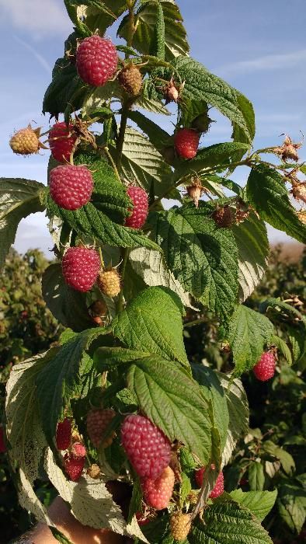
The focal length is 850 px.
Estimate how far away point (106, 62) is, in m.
0.390
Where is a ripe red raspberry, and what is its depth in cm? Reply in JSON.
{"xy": [145, 446], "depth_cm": 34.2}
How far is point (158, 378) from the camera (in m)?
0.352
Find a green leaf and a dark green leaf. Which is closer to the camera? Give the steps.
Green leaf: at (63, 379), depth ≈ 37.5 cm
Dark green leaf: at (199, 256), depth ≈ 41.9 cm
Comparison: 37.5 < 41.9
Closer to the camera: green leaf
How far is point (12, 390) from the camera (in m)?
0.432
